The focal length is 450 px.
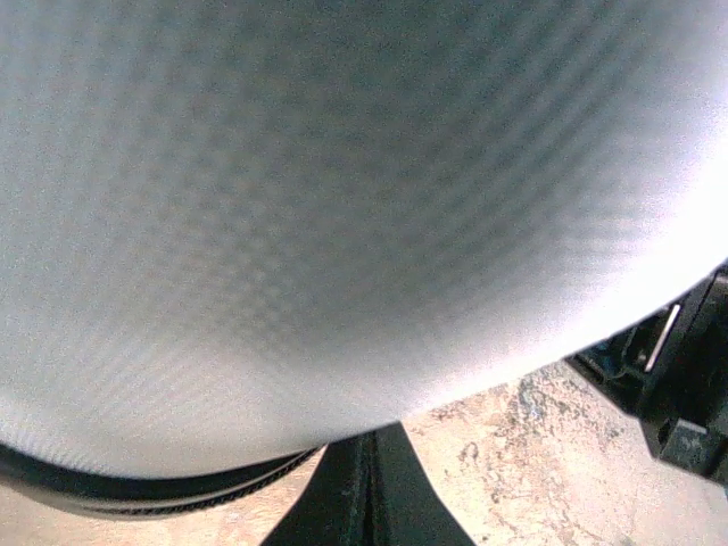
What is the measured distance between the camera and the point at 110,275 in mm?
55

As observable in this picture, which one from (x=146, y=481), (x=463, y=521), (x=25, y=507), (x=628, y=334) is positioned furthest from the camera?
(x=463, y=521)

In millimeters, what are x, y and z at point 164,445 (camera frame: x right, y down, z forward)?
(-39, 33, 85)

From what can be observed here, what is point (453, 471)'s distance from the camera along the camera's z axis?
266mm

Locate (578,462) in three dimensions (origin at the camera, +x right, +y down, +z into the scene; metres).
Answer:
(0.170, 0.151, 0.353)

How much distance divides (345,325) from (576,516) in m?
0.35

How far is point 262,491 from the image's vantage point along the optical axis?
0.19 m

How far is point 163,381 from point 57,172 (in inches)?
1.42

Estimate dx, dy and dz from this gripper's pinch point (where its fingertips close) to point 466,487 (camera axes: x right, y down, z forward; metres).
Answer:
(0.060, 0.096, 0.172)

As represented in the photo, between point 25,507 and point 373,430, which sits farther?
point 25,507

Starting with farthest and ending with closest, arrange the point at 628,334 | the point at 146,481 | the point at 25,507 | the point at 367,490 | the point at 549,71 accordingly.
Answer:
1. the point at 628,334
2. the point at 25,507
3. the point at 146,481
4. the point at 367,490
5. the point at 549,71

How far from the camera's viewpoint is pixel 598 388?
179 mm

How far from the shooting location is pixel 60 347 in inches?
2.54

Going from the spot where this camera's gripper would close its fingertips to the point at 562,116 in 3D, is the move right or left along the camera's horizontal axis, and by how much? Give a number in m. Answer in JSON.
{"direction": "right", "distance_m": 0.020}

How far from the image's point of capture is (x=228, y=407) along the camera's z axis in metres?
0.07

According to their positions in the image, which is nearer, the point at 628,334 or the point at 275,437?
the point at 275,437

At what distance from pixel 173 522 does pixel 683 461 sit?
0.18 meters

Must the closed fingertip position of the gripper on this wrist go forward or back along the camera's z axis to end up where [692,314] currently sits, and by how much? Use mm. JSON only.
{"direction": "forward", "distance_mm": 60}

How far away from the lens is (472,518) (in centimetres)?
26.1

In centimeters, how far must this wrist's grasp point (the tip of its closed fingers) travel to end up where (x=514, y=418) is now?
26.3

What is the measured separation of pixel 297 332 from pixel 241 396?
0.02m

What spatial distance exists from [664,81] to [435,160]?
0.081 feet

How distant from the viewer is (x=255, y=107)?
0.04m

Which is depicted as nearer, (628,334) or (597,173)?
(597,173)

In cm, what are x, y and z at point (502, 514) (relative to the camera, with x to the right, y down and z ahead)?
(8.5, 15.1, 27.6)

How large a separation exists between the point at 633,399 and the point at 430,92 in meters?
0.17

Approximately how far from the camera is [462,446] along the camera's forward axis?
0.28 m
